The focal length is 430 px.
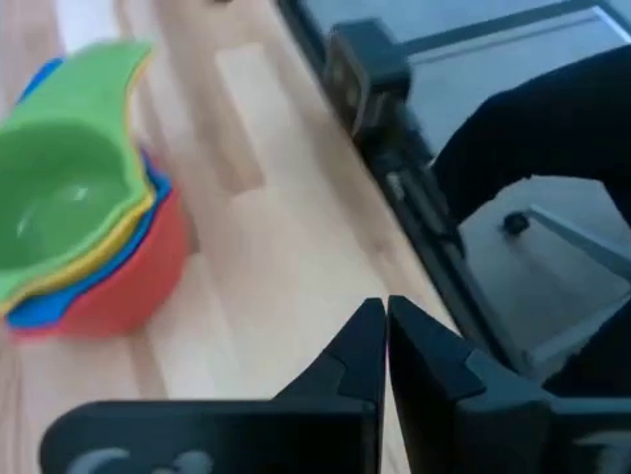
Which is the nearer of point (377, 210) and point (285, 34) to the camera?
point (377, 210)

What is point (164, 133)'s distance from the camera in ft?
0.827

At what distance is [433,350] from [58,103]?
7.06 inches

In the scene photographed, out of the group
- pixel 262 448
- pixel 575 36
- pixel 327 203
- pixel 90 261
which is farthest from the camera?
pixel 575 36

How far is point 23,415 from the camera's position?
18.3 centimetres

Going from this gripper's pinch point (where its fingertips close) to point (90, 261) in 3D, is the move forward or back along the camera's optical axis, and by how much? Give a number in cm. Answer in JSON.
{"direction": "forward", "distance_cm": 3.9}

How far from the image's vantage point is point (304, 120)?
0.838 ft

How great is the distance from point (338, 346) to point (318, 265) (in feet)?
0.445

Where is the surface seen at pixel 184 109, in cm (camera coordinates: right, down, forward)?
(-7.8, -7.6, 26.0)

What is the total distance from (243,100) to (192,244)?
3.90 inches

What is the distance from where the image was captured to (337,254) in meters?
0.214

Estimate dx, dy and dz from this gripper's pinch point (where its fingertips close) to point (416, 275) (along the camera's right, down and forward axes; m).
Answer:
(0.032, -0.001, 0.099)

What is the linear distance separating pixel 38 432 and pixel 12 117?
0.416 ft

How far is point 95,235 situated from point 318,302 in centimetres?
9.8

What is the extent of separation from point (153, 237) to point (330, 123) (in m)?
0.133

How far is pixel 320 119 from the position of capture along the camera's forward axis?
0.840ft

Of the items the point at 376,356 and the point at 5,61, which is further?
the point at 5,61

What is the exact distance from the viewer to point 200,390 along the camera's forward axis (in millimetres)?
185

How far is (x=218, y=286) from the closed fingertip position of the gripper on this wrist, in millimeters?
118

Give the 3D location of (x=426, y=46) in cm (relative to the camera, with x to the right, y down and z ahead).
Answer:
(28.6, -48.8, 107.7)

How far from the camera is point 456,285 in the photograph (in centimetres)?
20.5

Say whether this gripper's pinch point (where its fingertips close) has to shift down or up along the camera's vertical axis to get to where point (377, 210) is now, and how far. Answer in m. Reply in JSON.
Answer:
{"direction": "up", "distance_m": 0.035}

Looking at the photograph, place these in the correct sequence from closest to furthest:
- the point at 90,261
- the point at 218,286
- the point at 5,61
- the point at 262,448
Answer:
the point at 262,448
the point at 90,261
the point at 218,286
the point at 5,61

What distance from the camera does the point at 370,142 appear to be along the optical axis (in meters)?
0.236

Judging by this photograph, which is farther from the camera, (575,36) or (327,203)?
(575,36)

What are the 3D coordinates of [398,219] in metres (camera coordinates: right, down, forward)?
(0.044, -0.009, 0.223)

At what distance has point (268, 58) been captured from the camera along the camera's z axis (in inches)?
11.04
